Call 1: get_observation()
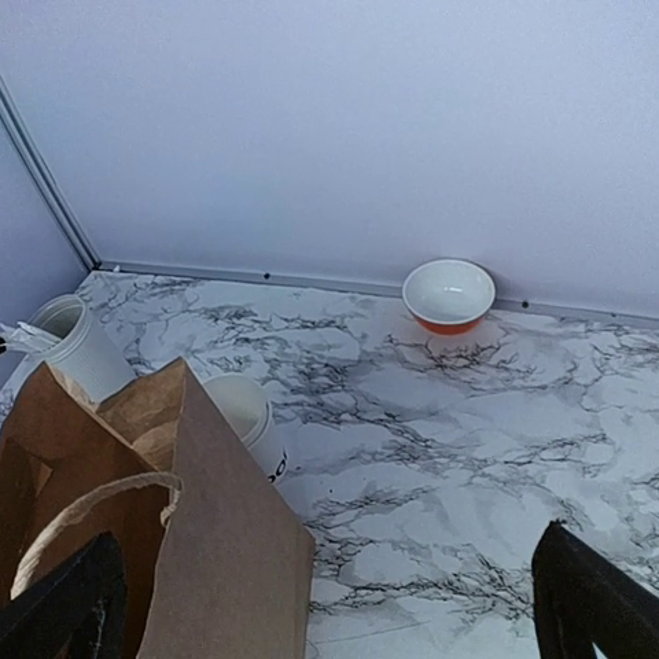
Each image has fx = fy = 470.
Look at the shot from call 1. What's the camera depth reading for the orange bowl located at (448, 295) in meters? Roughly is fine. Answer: 0.62
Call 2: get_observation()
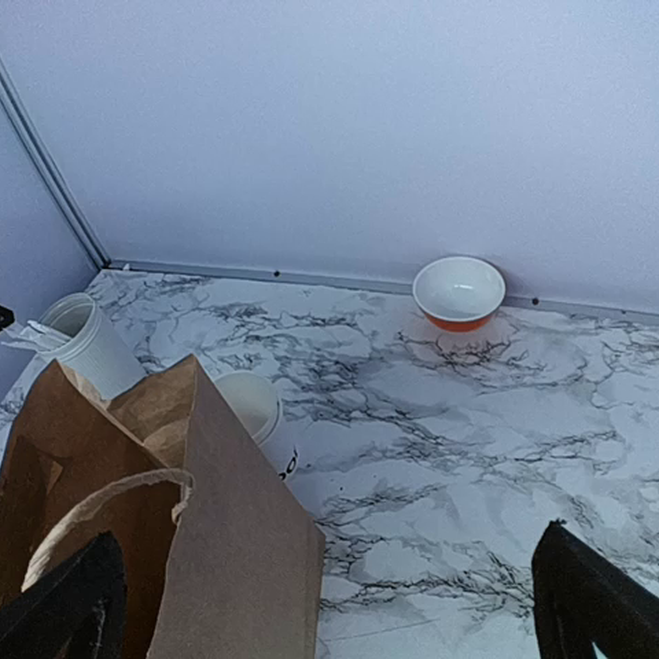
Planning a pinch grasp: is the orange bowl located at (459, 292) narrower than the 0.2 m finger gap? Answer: Yes
